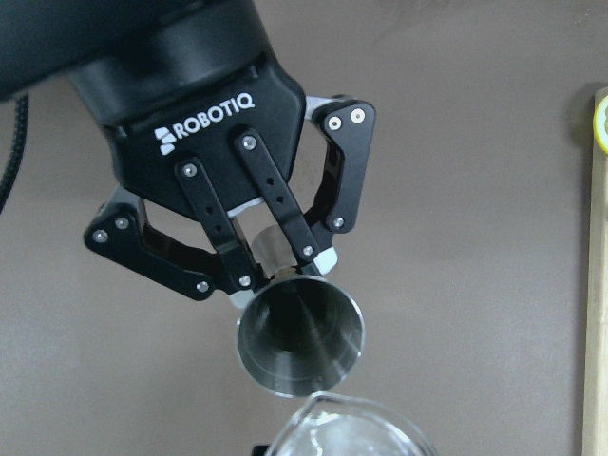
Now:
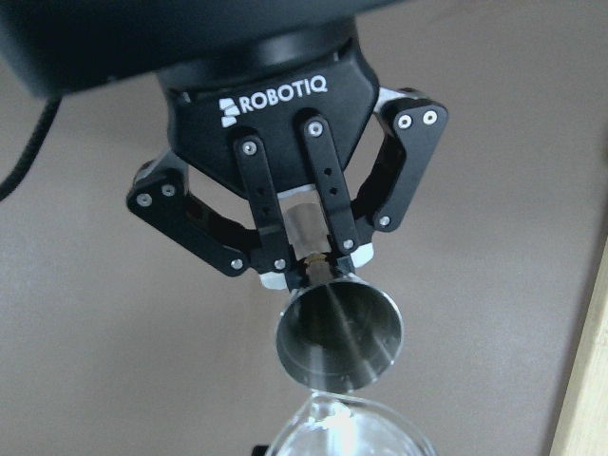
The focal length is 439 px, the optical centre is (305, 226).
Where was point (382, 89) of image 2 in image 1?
[310, 98]
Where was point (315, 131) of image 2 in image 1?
[249, 145]
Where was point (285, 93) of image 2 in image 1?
[215, 114]
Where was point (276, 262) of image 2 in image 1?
[241, 279]
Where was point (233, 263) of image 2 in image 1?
[198, 286]
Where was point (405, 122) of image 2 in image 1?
[335, 123]
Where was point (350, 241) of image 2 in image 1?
[309, 248]
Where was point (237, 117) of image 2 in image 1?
[174, 143]
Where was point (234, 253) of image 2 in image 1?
[197, 276]
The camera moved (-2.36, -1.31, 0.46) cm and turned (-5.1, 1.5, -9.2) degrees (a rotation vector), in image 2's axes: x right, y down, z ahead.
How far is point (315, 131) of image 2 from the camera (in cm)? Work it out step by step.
Same point in image 1: (249, 145)
Lens distortion: small
Corrected for the turn = (249, 145) rotated by (5.1, -1.5, 9.2) degrees = (253, 94)
Parallax in x = 253 - 315 = -62 px
Pixels from centre = 253 - 305 = -52 px
Depth = (focal length × move right - pixels from centre × move ahead) / parallax = (439 × (-2.36) - (-52) × 0.46) / (-62) = (-1036.04 - (-23.92)) / (-62) = -1012.12 / (-62) = 16.3 cm
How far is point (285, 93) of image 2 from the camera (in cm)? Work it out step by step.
Same point in image 1: (215, 114)
Lens distortion: small
Corrected for the turn = (215, 114) rotated by (5.1, -1.5, 9.2) degrees = (223, 56)
Parallax in x = 223 - 285 = -62 px
Pixels from centre = 223 - 305 = -82 px
Depth = (focal length × move right - pixels from centre × move ahead) / parallax = (439 × (-2.36) - (-82) × 0.46) / (-62) = (-1036.04 - (-37.72)) / (-62) = -998.32 / (-62) = 16.1 cm
